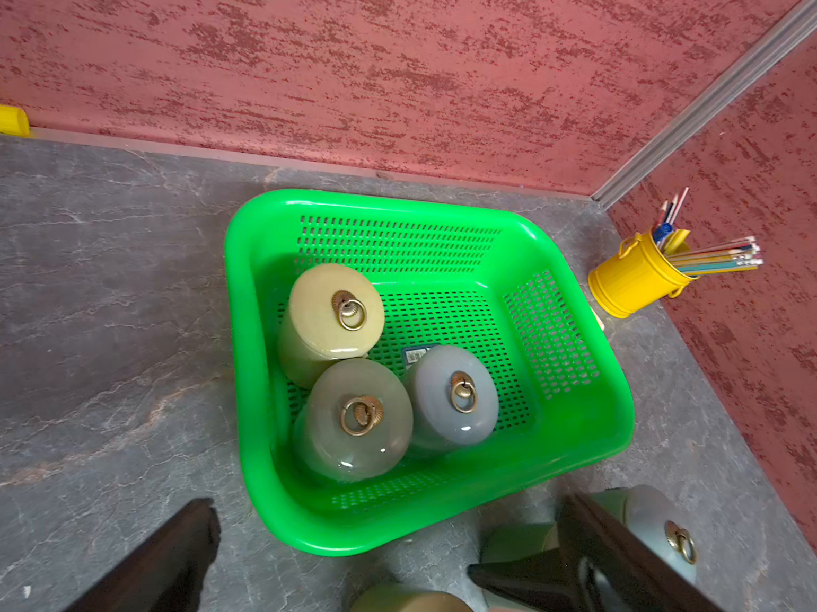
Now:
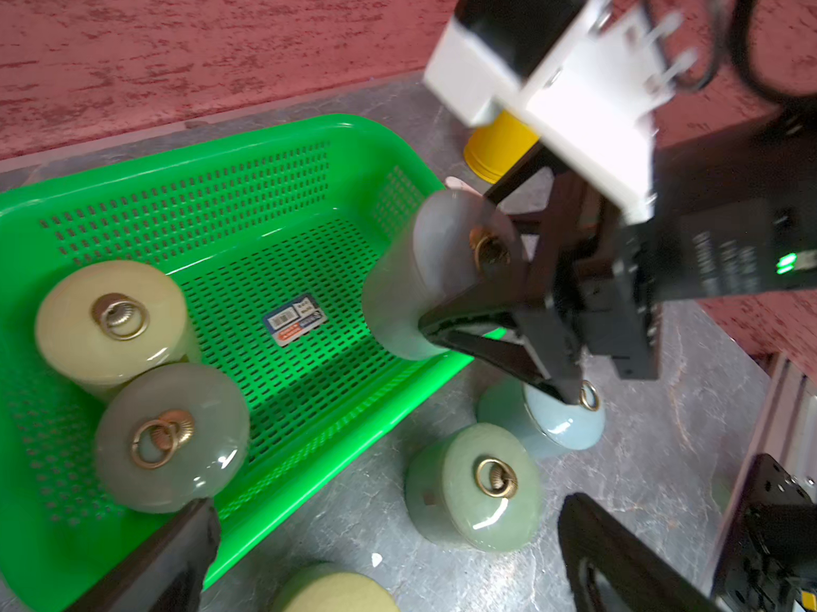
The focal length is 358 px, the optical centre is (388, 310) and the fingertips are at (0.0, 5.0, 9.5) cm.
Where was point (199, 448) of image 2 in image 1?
[381, 434]
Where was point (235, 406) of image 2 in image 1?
[407, 413]
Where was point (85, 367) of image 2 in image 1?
[316, 338]
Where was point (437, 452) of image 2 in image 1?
[516, 532]
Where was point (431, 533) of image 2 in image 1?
[498, 606]
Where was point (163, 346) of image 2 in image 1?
[365, 344]
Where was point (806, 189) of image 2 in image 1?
out of view
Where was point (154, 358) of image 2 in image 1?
[358, 350]
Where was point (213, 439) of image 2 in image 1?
[391, 431]
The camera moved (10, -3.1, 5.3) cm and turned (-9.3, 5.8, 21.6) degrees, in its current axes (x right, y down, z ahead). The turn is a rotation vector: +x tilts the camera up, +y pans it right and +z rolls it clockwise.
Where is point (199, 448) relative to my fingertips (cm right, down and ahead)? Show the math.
Match in image 1: (381, 434)
Lens distortion: small
With the camera's turn undone = (381, 434) rotated by (9.3, -5.8, -21.6) degrees = (380, 374)
Shift in x = 380 - 199 = 181 px
Pixels from centre = 380 - 388 = -8 px
Depth = (focal length * move right - pixels from centre * move ahead) / shift = (358 * 10 - (-8) * 5.3) / 181 = (3580 - (-42.4)) / 181 = 3622.4 / 181 = 20.0 cm
Right of the camera: about -10.6 cm
Down from the camera: about 7.2 cm
Offset = (right, down, depth) - fingertips = (-10.6, 7.2, 20.0) - (0.0, 5.0, 9.5) = (-10.6, 2.2, 10.5) cm
Between the fingers? no
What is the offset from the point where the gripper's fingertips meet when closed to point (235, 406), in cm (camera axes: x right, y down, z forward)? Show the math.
Match in image 1: (407, 413)
Lens distortion: small
With the camera's turn undone = (407, 413) rotated by (9.3, -5.8, -21.6) degrees = (396, 346)
Shift in x = 396 - 235 = 161 px
Pixels from centre = 396 - 388 = 8 px
Depth = (focal length * move right - pixels from centre * move ahead) / shift = (358 * 10 - 8 * 5.3) / 161 = (3580 - 42.4) / 161 = 3537.6 / 161 = 22.0 cm
Right of the camera: about -9.4 cm
Down from the camera: about 5.5 cm
Offset = (right, down, depth) - fingertips = (-9.4, 5.5, 22.0) - (0.0, 5.0, 9.5) = (-9.4, 0.5, 12.5) cm
Between the fingers? no
